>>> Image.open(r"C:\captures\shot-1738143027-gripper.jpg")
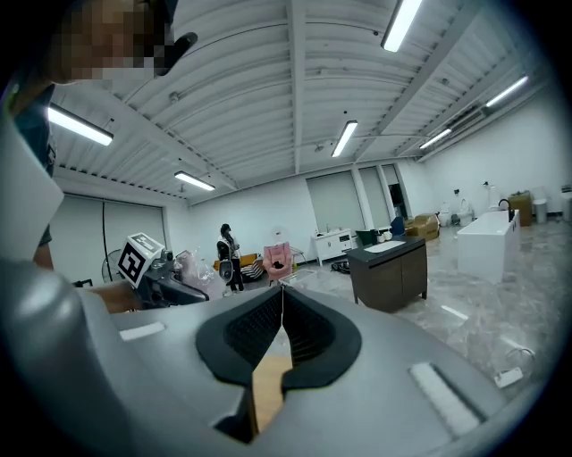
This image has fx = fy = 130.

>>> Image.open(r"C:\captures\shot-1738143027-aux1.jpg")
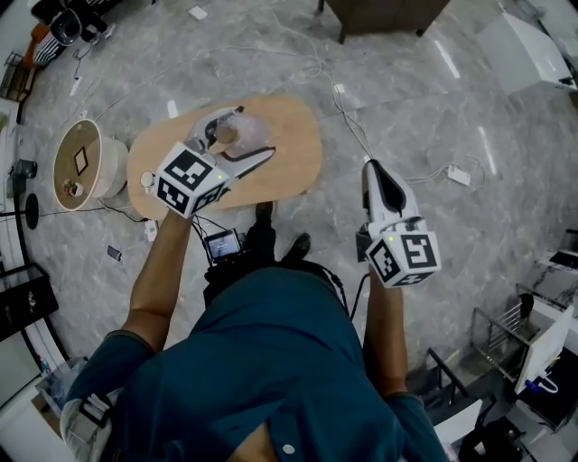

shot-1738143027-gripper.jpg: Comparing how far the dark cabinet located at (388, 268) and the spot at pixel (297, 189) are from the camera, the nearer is the dark cabinet located at (388, 268).
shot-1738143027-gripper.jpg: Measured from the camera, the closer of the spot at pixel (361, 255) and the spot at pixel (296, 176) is the spot at pixel (361, 255).
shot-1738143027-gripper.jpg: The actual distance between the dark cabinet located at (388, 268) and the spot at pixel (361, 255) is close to 28 cm.
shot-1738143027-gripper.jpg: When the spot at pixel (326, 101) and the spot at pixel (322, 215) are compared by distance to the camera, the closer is the spot at pixel (326, 101).
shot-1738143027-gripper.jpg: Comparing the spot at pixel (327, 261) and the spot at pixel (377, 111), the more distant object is the spot at pixel (327, 261).
